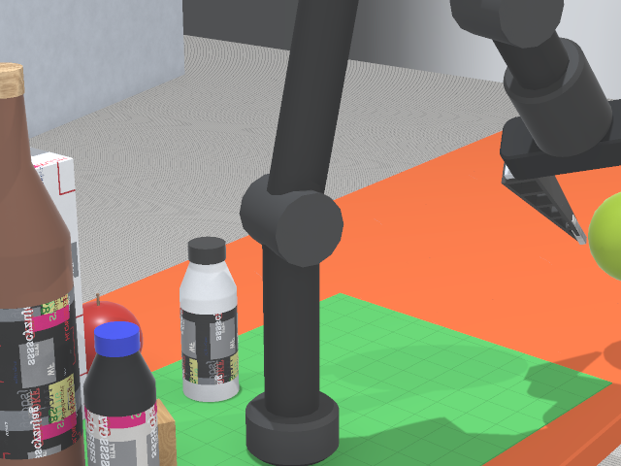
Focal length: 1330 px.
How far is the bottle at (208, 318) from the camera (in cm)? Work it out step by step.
True size: about 13.3 cm
Opposite edges: (207, 237), (210, 401)
Size in pixels = sqrt((210 - 207)^2 + (401 - 237)^2) = 164 px
Depth = focal length * true size / size in pixels = 1330 * 13.3 / 164 = 107.9 cm
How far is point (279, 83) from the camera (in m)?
5.89
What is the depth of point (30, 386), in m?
0.88
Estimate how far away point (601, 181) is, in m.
1.64
